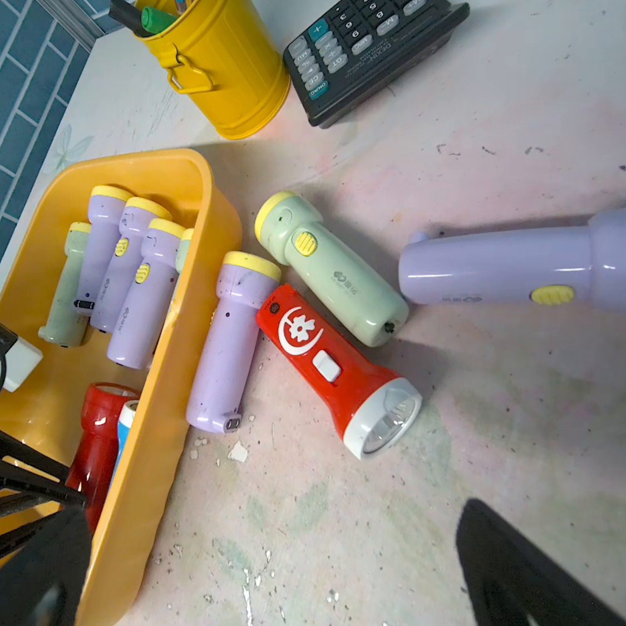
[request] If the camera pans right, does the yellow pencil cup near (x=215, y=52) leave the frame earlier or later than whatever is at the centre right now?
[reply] Earlier
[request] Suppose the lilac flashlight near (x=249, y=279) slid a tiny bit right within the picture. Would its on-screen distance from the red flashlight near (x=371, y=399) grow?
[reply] No
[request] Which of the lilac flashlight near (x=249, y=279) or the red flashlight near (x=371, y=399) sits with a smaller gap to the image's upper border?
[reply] The lilac flashlight
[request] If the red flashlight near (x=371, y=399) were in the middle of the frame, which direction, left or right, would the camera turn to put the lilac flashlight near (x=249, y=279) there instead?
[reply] Left
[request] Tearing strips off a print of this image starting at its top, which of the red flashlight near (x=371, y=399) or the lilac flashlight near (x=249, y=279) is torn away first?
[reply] The lilac flashlight
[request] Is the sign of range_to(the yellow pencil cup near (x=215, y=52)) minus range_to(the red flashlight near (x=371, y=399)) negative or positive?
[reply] Positive
